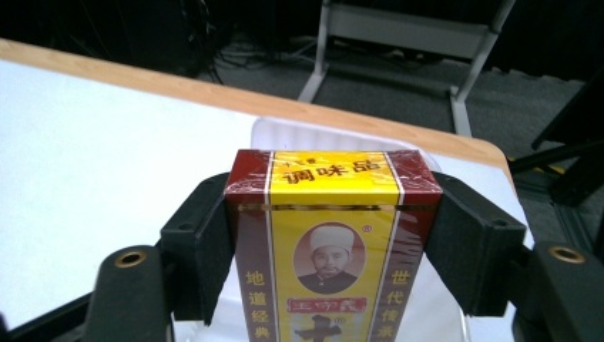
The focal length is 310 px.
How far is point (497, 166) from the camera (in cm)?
36.6
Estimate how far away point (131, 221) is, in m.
0.26
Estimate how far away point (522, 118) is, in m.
1.68
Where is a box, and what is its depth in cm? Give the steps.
Pixel: (332, 210)
Endpoints: (237, 245), (422, 245)
Apparent size = 422 - 237 = 185 px
True size ~ 5.4 cm
Distance from the camera = focal length * true size / apparent size = 310 * 5.4 / 185 = 9.0 cm
